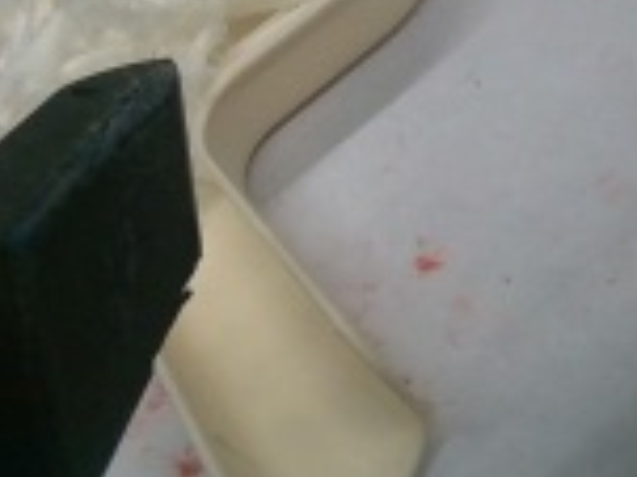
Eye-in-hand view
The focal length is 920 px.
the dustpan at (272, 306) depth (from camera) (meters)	0.165
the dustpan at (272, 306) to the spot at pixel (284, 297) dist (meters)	0.003
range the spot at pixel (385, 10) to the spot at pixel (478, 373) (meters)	0.077
